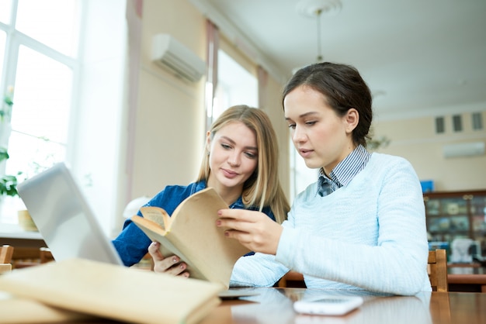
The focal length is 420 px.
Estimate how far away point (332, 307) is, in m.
0.587
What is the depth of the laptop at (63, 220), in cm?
68.0
